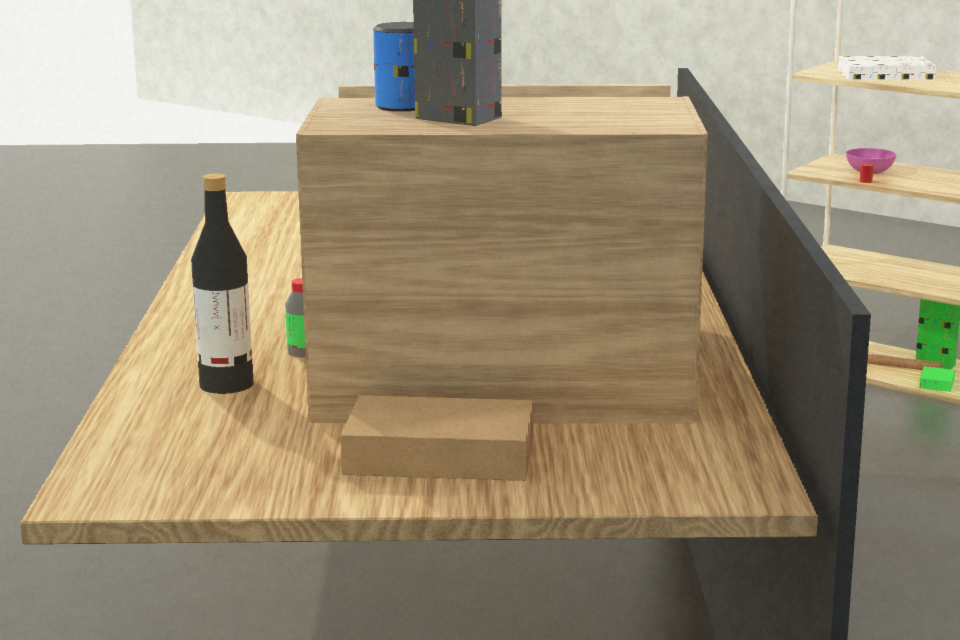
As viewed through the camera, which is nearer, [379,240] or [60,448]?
[379,240]

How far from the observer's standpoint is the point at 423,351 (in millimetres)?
2129

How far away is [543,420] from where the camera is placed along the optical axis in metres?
2.156

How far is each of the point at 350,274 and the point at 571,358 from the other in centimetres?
30.7

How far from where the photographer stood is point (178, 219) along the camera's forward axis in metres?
5.571

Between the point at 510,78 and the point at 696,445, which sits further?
the point at 510,78

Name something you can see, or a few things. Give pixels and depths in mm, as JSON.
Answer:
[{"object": "box", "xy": [438, 438], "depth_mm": 1975}, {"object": "bottle", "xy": [221, 298], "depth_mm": 2225}]

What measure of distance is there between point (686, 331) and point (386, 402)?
1.306 feet

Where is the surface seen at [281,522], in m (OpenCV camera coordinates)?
(-0.230, 0.234, 1.886)

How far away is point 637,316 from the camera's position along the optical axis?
2107 mm

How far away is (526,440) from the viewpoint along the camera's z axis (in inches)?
77.74

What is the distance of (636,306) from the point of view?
210.2cm

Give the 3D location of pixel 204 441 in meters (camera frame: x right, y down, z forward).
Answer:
(-0.356, 0.157, 2.107)

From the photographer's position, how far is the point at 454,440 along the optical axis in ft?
6.475

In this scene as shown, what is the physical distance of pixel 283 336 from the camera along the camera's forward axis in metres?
2.499

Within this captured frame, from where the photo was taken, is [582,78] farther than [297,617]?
Yes

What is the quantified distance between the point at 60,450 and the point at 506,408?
6.189 feet

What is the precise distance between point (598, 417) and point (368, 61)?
479.8 cm
